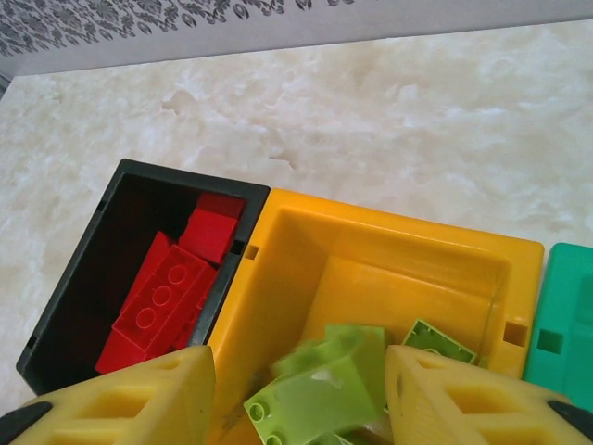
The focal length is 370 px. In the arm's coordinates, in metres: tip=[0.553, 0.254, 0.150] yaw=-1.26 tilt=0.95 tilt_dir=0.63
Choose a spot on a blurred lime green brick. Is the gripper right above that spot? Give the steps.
Blurred lime green brick: pixel (320, 375)
Where the gripper would land: (370, 376)
Error right in the image: about -0.022 m
Error up in the image: about 0.001 m
Image right, in the arm's axes = (cos(yaw), sin(yaw)) = (cos(-1.26), sin(-1.26)) = (0.306, -0.952)
Image up, in the arm's axes = (-sin(yaw), cos(yaw)) = (0.952, 0.306)
Move = error right * image right + error up * image up = -0.022 * (0.306, -0.952) + 0.001 * (0.952, 0.306) = (-0.006, 0.021) m
Goal = tip + move = (0.553, 0.254) + (-0.006, 0.021) = (0.547, 0.275) m
Distance to move = sqrt((-0.006)^2 + 0.021^2) = 0.022 m
Lined up (within 0.02 m)? 0.022 >= 0.02, so no
